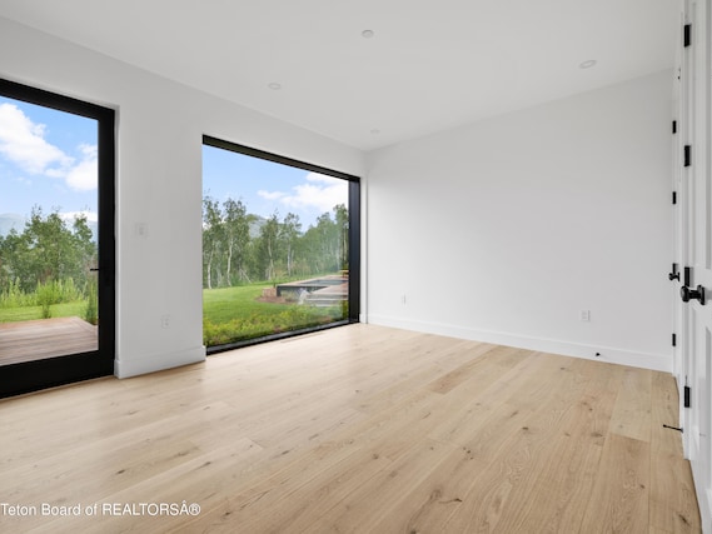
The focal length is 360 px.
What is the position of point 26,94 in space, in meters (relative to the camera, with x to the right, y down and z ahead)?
(-2.41, -1.26, 2.63)

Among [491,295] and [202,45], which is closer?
[202,45]

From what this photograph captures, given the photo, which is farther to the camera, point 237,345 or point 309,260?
point 309,260

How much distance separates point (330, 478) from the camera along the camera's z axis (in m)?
1.68

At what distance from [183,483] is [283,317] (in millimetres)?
3049

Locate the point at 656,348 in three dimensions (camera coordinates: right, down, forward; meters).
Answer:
(2.66, 0.72, 3.29)

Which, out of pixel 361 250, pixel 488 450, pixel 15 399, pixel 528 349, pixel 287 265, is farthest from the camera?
pixel 361 250

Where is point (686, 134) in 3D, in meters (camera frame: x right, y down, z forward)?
(1.59, -0.64, 1.78)

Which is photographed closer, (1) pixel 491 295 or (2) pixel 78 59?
(2) pixel 78 59

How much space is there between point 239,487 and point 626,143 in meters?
4.08

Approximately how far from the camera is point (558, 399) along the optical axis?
2624 mm

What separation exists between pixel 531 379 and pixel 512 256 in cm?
150

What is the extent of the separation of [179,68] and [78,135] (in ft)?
3.26

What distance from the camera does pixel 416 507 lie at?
1.51 metres

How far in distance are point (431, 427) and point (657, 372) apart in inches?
95.3

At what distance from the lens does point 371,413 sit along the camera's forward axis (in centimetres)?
237

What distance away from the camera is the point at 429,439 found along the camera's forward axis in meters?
2.04

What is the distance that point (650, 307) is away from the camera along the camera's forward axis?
3.31 meters

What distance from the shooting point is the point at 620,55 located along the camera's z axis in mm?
2973

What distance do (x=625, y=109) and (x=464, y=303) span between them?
2.45 metres

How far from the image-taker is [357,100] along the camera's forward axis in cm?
375

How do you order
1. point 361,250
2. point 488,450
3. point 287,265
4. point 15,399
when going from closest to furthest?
point 488,450 → point 15,399 → point 287,265 → point 361,250

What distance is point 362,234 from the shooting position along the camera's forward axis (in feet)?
18.1
